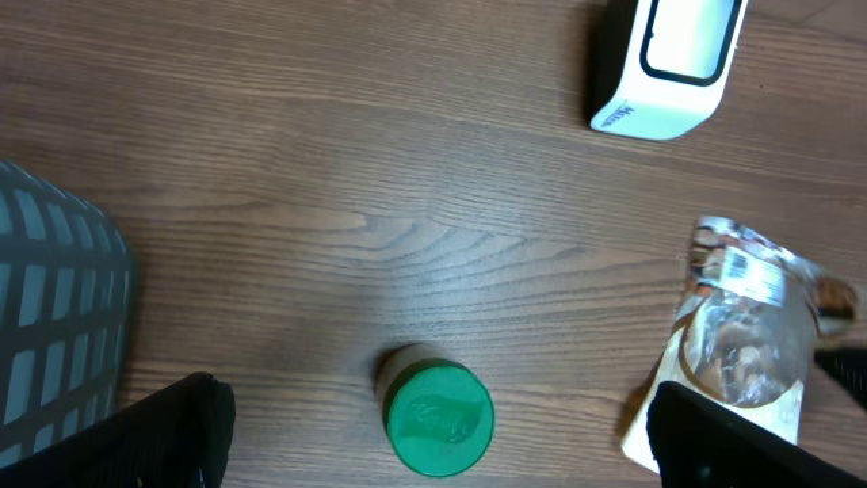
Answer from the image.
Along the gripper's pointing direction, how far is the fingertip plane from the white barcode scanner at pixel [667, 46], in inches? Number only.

11.4

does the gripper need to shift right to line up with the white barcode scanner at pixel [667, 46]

yes

